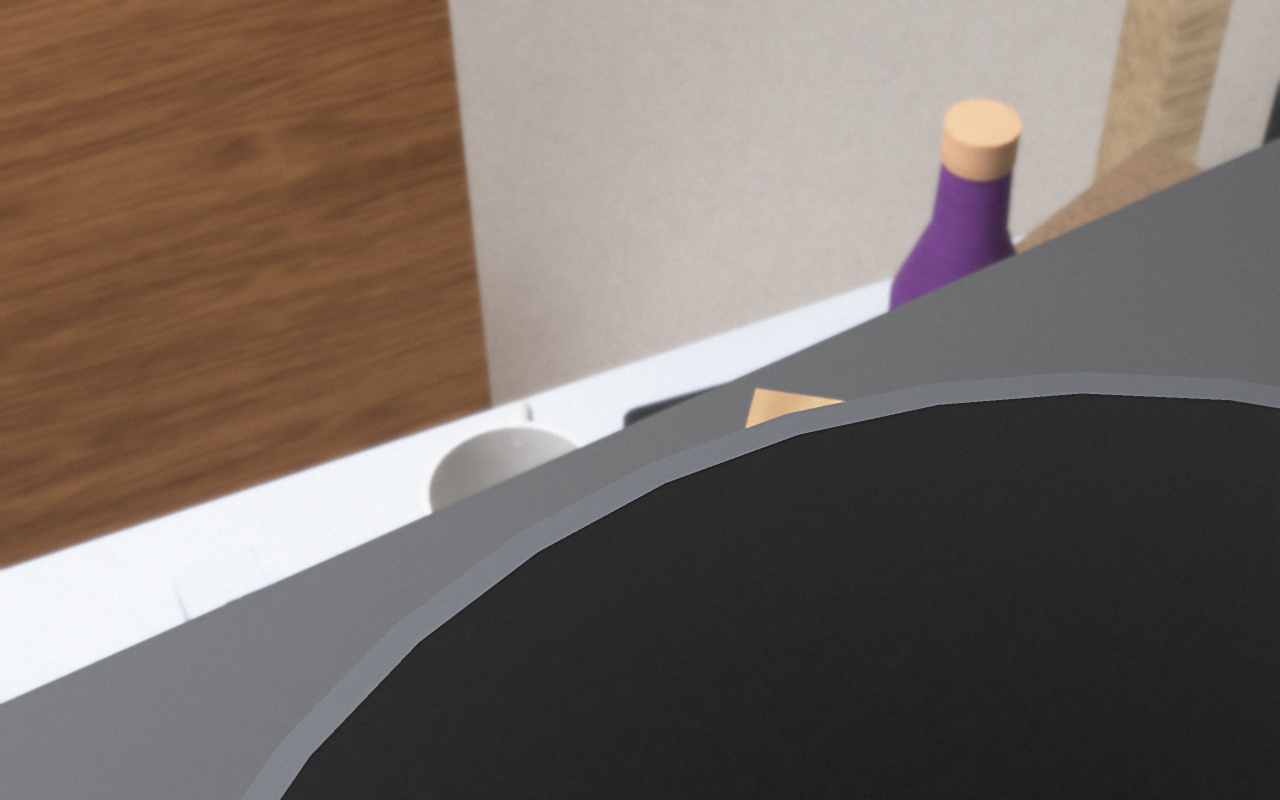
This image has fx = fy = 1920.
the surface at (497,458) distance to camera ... 0.87 m
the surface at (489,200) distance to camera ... 2.37 m
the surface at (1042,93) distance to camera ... 2.50 m
